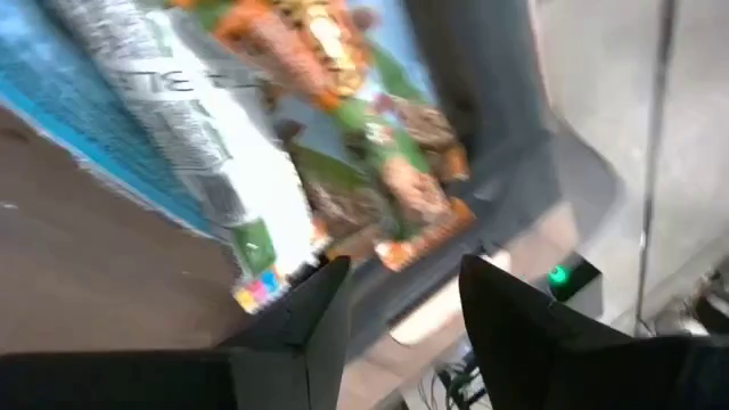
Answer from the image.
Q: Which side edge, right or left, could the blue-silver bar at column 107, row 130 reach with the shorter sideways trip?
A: Left
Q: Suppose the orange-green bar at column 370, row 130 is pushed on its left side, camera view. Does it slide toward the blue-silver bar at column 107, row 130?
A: No
